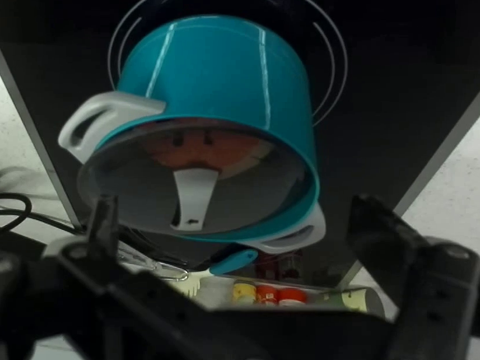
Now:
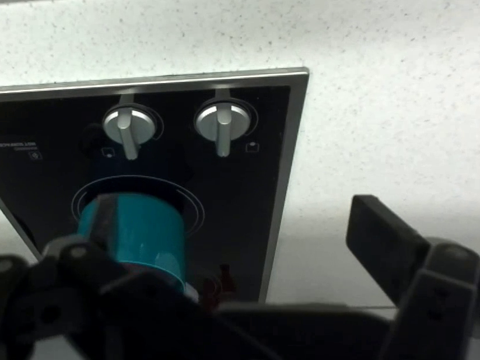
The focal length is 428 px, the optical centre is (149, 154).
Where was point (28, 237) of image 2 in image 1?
[32, 122]
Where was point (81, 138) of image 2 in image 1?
out of view
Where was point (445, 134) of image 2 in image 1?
out of view
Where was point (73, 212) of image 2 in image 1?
[110, 69]
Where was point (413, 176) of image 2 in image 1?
out of view
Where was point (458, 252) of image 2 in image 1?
on the gripper
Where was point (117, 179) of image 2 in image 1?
out of view
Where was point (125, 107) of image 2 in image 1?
out of view
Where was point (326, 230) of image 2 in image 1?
out of view
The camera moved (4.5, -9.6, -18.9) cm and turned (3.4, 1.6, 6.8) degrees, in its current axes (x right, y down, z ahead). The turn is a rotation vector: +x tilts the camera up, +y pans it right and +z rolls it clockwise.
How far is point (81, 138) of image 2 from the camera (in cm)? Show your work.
Match in image 1: out of view, so can't triangulate
Depth by eye ≈ 36.7 cm
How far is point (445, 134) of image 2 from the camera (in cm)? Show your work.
Match in image 1: out of view, so can't triangulate
Depth by eye ≈ 34.2 cm
